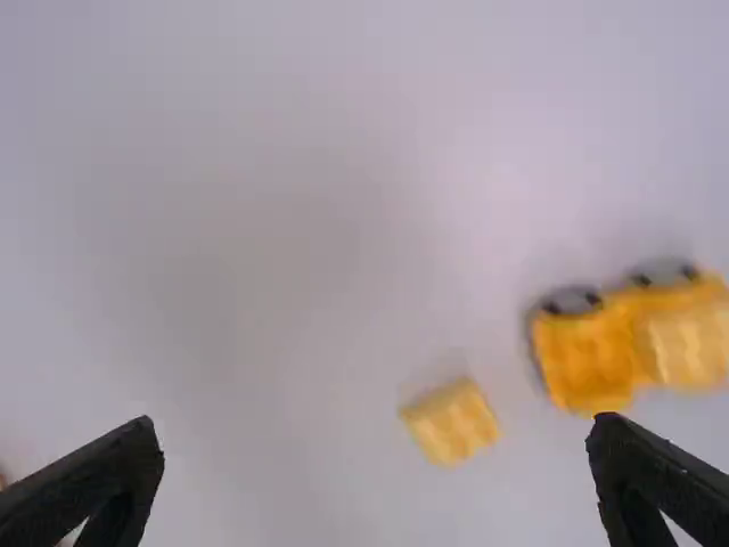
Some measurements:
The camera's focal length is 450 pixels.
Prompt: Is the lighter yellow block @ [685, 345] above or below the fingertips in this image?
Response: Above

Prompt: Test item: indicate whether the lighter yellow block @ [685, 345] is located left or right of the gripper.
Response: Right

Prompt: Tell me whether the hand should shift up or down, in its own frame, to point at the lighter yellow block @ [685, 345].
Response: Down

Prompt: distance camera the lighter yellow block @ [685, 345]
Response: Approx. 8.1 inches

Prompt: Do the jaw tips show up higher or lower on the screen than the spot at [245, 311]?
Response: Lower

